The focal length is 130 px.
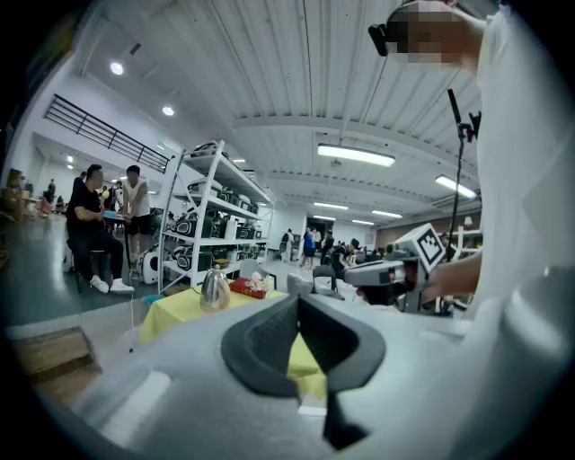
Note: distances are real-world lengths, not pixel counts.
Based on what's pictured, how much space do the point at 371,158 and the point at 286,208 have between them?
365.3cm

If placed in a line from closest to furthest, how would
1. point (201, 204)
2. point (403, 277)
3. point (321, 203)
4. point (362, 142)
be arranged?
point (403, 277) < point (201, 204) < point (362, 142) < point (321, 203)

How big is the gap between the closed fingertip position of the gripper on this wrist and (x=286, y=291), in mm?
2962

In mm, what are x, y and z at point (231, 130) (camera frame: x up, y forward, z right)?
(1615, 1852, -1046)

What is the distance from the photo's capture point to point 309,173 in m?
3.515

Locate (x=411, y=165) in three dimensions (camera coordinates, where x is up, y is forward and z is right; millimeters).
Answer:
(1232, 2056, 2322)

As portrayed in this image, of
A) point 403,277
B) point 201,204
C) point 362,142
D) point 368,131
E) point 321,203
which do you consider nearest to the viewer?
point 403,277

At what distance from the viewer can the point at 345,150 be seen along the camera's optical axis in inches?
68.28

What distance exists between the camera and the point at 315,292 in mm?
1911

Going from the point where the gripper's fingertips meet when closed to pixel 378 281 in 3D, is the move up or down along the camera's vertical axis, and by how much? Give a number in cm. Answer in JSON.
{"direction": "down", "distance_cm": 3.0}

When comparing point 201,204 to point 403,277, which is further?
point 201,204

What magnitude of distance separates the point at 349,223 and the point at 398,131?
3.999m

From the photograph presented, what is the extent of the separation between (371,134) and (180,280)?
292.1 cm

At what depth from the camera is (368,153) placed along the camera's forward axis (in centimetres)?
165.9

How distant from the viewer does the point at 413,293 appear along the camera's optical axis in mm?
166

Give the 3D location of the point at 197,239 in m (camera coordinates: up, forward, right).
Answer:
(-0.108, 1.065, -0.873)

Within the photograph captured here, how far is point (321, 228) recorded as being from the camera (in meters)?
5.315

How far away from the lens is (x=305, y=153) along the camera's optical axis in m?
2.615

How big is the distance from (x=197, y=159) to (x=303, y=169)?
2.572 m

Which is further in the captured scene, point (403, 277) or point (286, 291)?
point (286, 291)

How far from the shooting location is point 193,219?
3.838ft

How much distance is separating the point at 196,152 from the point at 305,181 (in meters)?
2.867

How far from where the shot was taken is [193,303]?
0.584 meters

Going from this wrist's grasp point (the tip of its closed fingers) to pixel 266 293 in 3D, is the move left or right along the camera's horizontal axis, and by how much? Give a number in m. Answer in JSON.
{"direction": "left", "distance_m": 0.192}

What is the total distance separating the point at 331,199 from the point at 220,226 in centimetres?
400.1

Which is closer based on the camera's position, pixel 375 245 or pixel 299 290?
pixel 299 290

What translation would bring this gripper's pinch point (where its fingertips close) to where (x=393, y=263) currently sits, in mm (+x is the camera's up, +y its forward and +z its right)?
(-5, 75, 152)
